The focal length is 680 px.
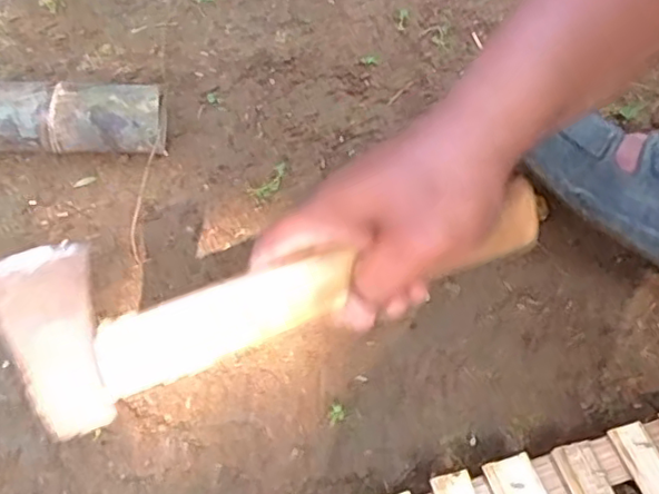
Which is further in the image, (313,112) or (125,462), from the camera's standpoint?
(313,112)

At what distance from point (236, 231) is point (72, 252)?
0.769ft

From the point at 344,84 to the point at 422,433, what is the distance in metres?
0.351

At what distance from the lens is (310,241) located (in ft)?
1.091

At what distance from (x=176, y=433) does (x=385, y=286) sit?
0.196m

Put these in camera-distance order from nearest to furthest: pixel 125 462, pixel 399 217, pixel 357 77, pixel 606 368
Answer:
pixel 399 217 < pixel 125 462 < pixel 606 368 < pixel 357 77

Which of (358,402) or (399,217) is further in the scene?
(358,402)

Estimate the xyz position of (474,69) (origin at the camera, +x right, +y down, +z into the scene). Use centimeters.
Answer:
(6.9, -8.4, 32.4)

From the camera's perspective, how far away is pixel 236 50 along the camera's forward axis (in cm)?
66.3

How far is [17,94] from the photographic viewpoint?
52.2cm

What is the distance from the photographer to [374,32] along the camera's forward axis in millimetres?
715

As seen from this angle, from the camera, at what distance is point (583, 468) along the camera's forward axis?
41.6cm

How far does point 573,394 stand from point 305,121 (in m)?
0.322

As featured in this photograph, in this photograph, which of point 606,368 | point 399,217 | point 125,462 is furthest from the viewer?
point 606,368

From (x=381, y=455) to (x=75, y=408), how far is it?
0.198m

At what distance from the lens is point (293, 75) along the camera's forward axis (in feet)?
2.139

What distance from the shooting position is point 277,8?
721 millimetres

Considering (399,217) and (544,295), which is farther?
(544,295)

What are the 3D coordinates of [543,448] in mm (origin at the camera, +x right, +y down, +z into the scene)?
(140, 132, 446)

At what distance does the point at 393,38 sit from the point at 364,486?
47.0 centimetres

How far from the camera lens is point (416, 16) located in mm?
728

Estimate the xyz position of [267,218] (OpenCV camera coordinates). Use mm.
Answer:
(-49, -23, 545)

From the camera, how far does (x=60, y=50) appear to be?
643mm
